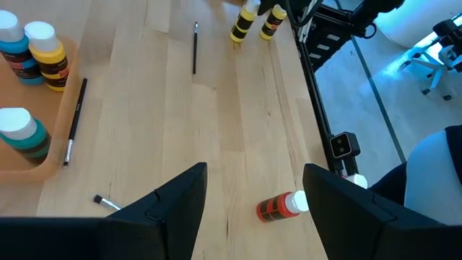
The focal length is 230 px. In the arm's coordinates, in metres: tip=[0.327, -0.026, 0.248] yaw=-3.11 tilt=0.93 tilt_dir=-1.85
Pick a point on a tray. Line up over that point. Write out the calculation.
Tray: at (50, 105)
Going straight down, the gripper lands at: (170, 233)
Gap right in the picture ≈ -0.188 m
Gap up in the picture ≈ 0.158 m
Picture right, in the arm's axes = (cos(yaw), sin(yaw)) = (cos(-3.11), sin(-3.11)) = (-1.000, -0.032)
Picture up, in the arm's axes = (-sin(yaw), cos(yaw)) = (0.032, -1.000)
Move = gap right × picture right + gap up × picture up = -0.188 × (-1.000, -0.032) + 0.158 × (0.032, -1.000) = (0.193, -0.152) m
Target = tip + move = (0.327, -0.026) + (0.193, -0.152) = (0.520, -0.178) m
Distance to move = √(0.193² + (-0.152)²) = 0.246 m
Already lined up (within 0.02 m)? 0.246 ≥ 0.02, so no
